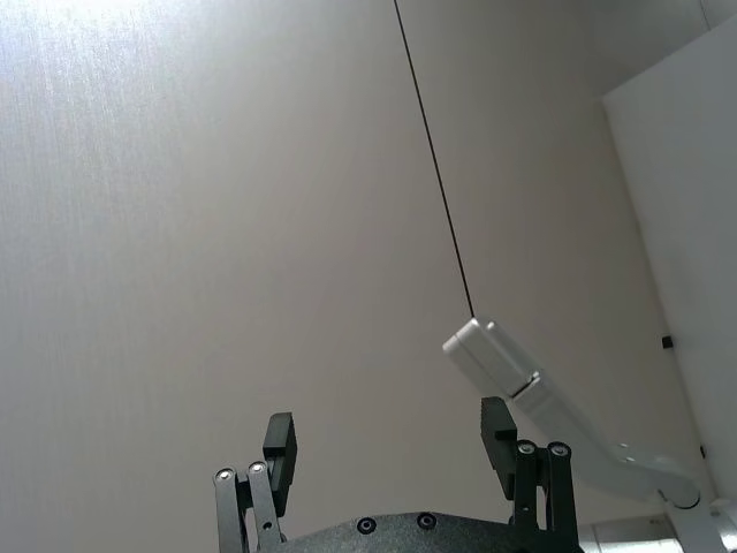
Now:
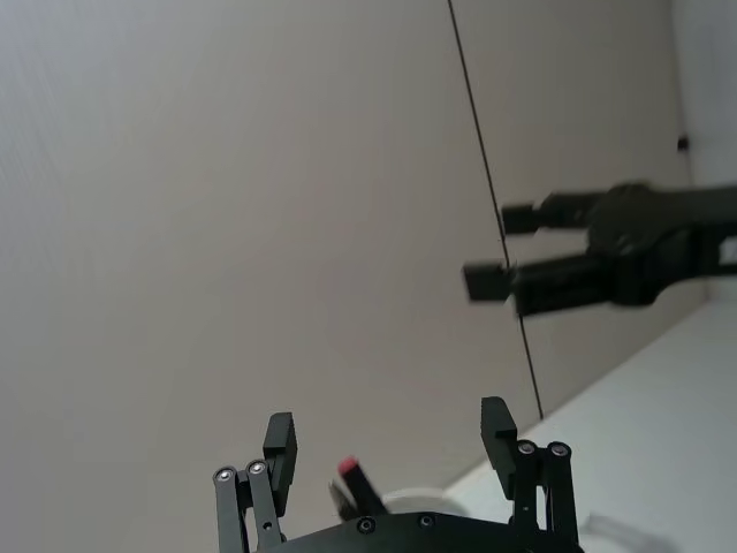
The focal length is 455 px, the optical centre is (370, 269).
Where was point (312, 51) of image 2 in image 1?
[338, 276]
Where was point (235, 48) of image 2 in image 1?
[278, 276]
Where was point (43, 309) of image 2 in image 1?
[88, 500]
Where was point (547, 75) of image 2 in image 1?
[535, 286]
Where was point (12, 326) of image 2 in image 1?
[58, 516]
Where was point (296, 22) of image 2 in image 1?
[327, 254]
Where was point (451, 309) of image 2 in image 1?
[451, 504]
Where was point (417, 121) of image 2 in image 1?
[422, 329]
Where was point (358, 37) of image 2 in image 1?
[376, 263]
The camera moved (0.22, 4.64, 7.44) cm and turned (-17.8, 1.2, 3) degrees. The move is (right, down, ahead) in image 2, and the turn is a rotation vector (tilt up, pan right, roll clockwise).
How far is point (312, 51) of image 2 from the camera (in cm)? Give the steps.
Match in image 1: (338, 276)
Lens distortion: small
Corrected for the turn = (338, 276) rotated by (17.8, -1.2, -3) degrees = (323, 133)
Shift in y = 133 - 51 = 82 px
Pixels from centre = 133 - 269 = -136 px
Depth = (focal length · move down - pixels from centre · move ahead) / shift = (455 · 4.64 - (-136) · 7.44) / 82 = (2111.2 - (-1011.84)) / 82 = 3123.04 / 82 = 38.1 cm
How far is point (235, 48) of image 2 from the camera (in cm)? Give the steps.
Match in image 1: (278, 276)
Lens distortion: small
Corrected for the turn = (278, 276) rotated by (17.8, -1.2, -3) degrees = (260, 136)
Shift in y = 136 - 48 = 88 px
Pixels from centre = 136 - 269 = -133 px
Depth = (focal length · move down - pixels from centre · move ahead) / shift = (455 · 4.64 - (-133) · 7.44) / 88 = (2111.2 - (-989.52)) / 88 = 3100.72 / 88 = 35.2 cm
